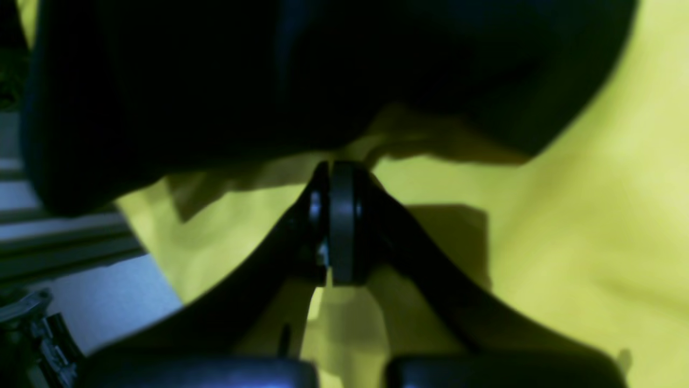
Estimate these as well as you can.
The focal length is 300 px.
[request] what is the distance from camera to point (138, 219) minus the distance to point (462, 135)
(A) 4.6 cm
(B) 9.7 cm
[reply] (A)
